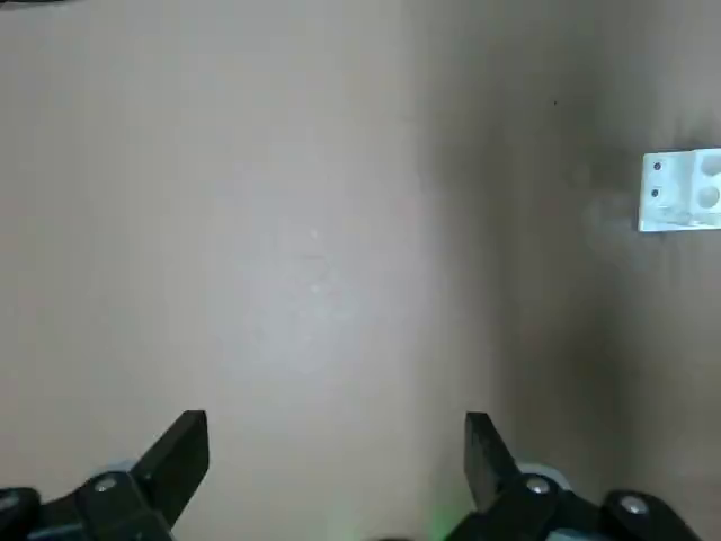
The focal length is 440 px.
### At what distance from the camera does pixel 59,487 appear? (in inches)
around 27.7 in

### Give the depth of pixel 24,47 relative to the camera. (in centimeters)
around 55.2 cm

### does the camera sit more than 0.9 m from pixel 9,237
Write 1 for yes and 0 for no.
0

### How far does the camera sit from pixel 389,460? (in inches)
around 26.4 in

